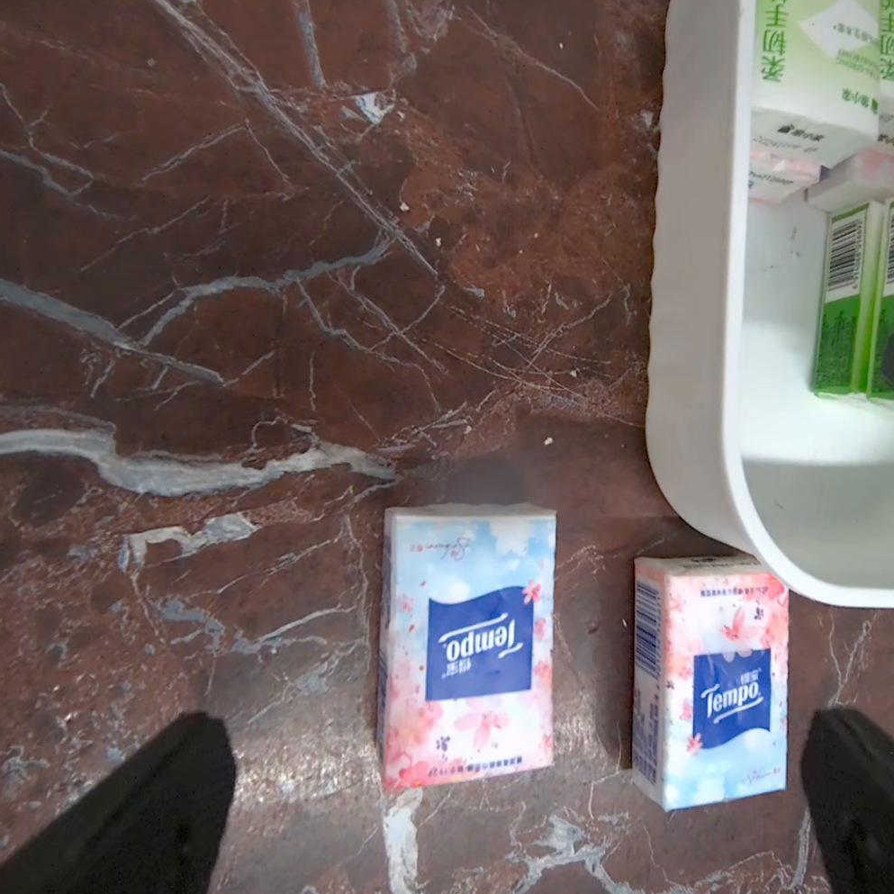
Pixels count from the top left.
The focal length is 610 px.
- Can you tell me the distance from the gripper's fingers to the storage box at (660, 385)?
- approximately 139 millimetres
